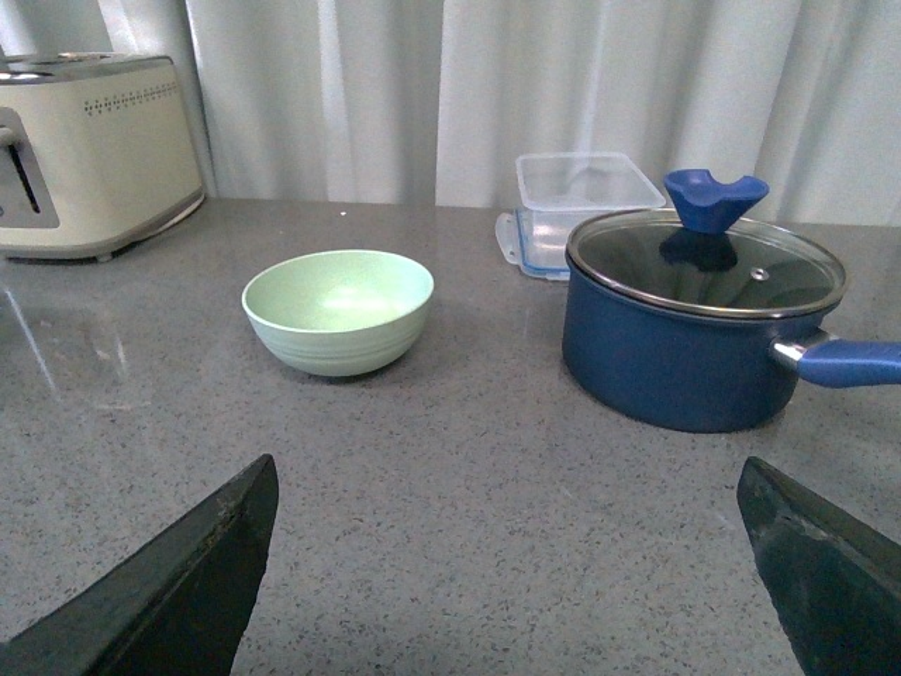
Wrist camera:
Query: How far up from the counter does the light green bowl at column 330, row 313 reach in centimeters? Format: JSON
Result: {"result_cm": 5.3}
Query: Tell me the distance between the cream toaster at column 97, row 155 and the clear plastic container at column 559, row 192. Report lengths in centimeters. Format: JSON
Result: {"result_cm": 50.9}
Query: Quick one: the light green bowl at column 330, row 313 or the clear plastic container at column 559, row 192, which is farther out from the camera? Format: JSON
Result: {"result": "clear plastic container"}
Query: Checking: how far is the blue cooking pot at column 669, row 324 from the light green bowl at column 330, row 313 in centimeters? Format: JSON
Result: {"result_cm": 25.7}
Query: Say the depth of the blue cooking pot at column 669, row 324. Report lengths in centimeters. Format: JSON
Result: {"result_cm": 30.3}
